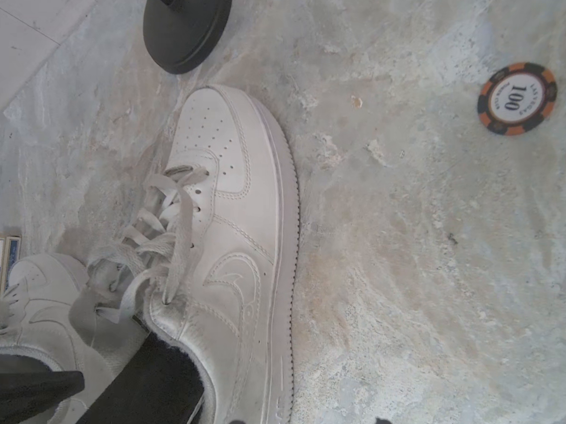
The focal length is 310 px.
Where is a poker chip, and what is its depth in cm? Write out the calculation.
Location: (516, 99)
Edge pixels: (498, 70), (536, 125)
Apparent size = √((536 − 498)² + (125 − 70)²) = 67 px
Real size ≈ 4.1 cm
Distance from the camera = focal length × real size / apparent size = 310 × 4.1 / 67 = 19.0 cm
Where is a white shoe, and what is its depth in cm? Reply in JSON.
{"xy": [28, 340], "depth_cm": 28.6}
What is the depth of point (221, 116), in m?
0.253
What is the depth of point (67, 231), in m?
0.429
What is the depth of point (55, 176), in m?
0.454
